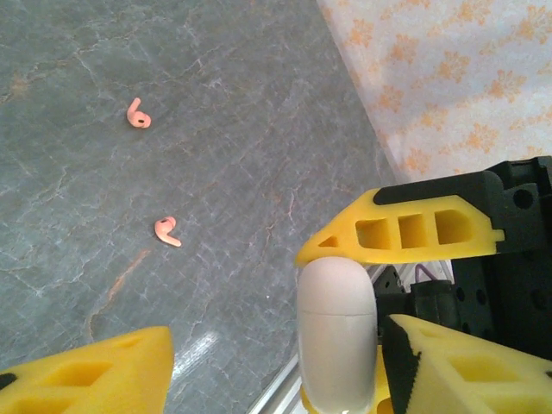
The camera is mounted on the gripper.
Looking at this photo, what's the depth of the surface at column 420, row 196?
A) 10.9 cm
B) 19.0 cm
A)
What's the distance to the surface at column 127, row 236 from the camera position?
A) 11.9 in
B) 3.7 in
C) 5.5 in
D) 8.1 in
A)
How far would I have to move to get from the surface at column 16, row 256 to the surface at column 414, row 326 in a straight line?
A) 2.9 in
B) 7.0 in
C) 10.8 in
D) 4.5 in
C)
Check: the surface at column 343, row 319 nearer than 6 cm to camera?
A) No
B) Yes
A)
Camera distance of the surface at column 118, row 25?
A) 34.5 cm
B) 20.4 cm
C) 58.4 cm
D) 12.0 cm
A)
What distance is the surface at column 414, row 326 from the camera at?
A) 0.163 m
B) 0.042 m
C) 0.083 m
C)
